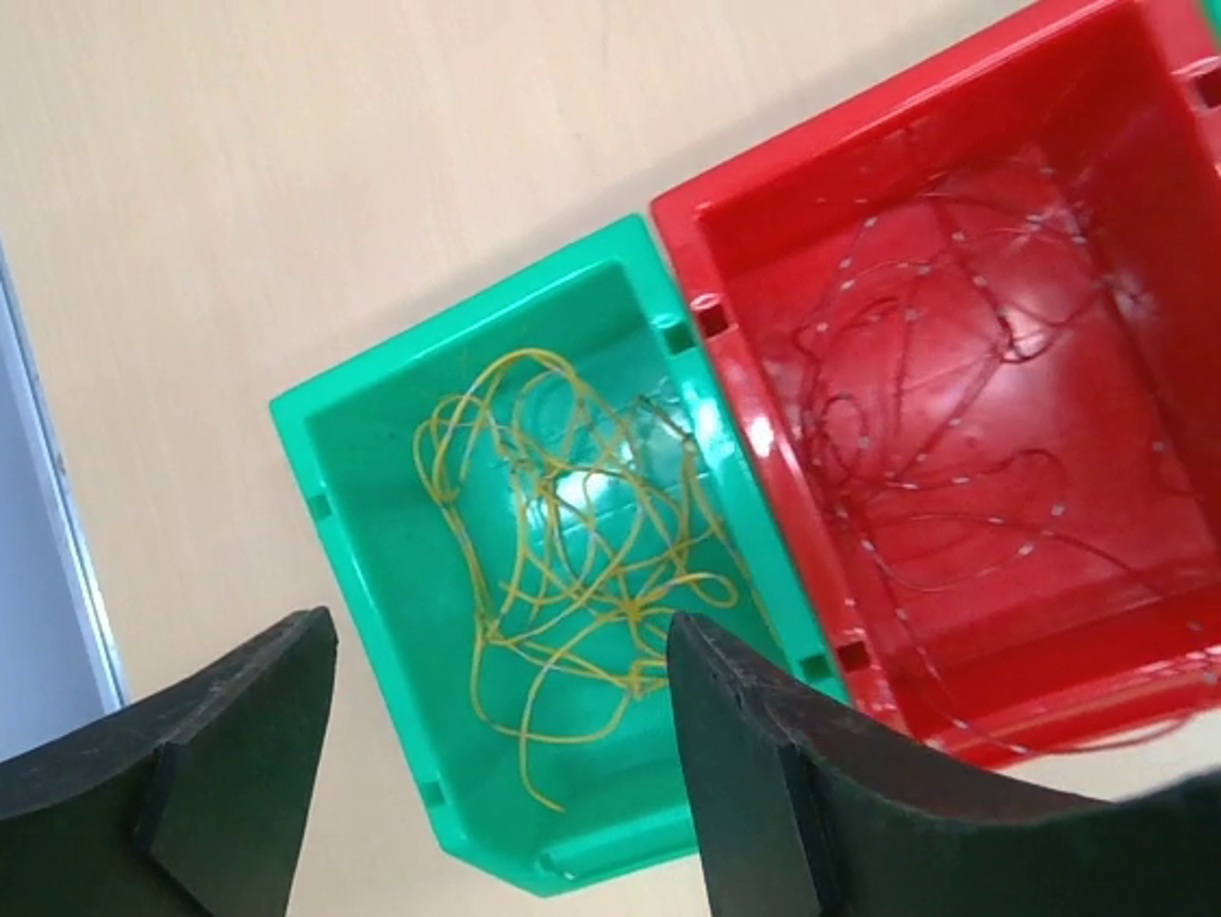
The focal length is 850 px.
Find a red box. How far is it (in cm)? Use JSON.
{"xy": [952, 287], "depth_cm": 26.0}
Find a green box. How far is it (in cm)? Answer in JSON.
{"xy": [600, 303], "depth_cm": 24.4}
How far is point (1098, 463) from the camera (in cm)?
25.1
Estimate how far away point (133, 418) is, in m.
0.363
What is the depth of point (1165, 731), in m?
0.252
